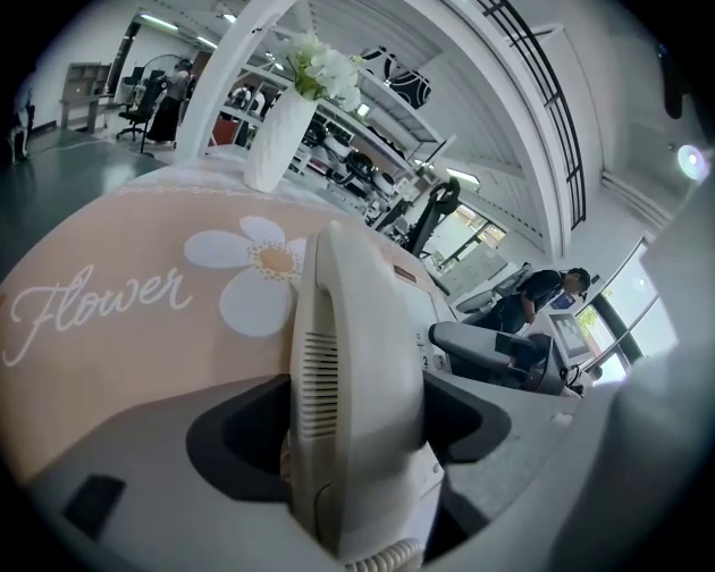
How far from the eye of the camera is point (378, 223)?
174.9 centimetres

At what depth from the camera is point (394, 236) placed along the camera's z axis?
510.4cm

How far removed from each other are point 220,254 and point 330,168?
5.674ft

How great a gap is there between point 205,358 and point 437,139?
200.3 centimetres

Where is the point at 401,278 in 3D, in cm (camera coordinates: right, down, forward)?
(4.5, -0.8, 17.3)

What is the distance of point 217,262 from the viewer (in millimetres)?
129

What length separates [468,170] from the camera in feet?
9.772

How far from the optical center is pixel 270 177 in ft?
0.818

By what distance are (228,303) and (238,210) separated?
0.151 metres

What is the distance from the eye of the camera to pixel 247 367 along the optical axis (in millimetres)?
97

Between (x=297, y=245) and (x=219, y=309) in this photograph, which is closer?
(x=219, y=309)

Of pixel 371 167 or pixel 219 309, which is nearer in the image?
pixel 219 309

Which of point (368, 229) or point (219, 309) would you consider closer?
point (219, 309)

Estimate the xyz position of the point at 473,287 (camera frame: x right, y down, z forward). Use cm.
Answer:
(240.9, 3.1, 317.3)

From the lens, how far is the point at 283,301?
15.1cm

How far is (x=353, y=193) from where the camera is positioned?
2240 millimetres

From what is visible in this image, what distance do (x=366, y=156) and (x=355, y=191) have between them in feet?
2.517

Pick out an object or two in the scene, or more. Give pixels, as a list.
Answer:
- handset (358, 359)
